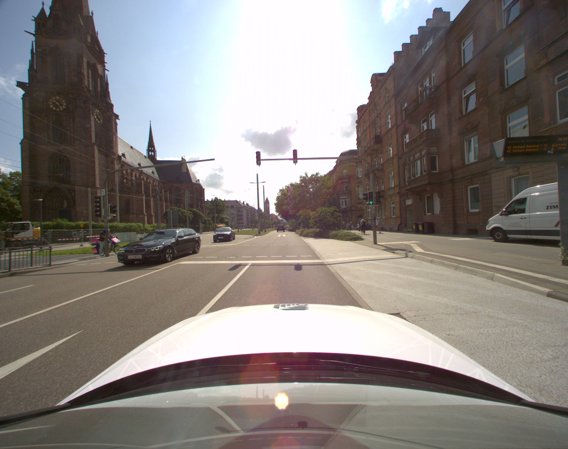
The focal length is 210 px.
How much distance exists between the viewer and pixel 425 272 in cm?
567

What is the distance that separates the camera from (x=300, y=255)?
10.3 metres

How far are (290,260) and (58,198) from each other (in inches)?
2520

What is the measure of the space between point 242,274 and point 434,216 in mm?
18959

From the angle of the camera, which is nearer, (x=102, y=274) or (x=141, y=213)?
(x=102, y=274)

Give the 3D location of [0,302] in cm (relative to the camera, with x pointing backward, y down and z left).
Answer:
(-471, 173, 636)

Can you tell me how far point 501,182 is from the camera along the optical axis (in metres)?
13.0

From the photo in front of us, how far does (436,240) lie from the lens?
12.8 metres

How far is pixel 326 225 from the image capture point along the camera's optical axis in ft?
76.1

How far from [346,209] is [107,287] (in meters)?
48.5

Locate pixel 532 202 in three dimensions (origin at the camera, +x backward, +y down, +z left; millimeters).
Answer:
(-9131, -881, -10493)

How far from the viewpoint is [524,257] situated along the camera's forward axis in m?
6.70

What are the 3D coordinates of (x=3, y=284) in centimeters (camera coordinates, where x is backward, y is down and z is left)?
(-668, 190, 894)

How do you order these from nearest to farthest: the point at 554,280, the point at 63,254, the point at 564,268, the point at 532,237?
the point at 554,280 < the point at 564,268 < the point at 532,237 < the point at 63,254

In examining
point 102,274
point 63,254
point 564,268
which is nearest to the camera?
point 564,268

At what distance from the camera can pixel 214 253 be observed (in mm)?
11638

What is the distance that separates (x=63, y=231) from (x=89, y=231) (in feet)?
14.6

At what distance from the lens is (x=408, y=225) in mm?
24008

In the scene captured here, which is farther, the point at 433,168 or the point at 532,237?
the point at 433,168

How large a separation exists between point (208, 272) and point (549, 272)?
868 centimetres

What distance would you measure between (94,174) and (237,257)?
187 feet

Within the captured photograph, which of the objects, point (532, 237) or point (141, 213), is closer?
point (532, 237)

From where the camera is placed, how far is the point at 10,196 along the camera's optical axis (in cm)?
5221
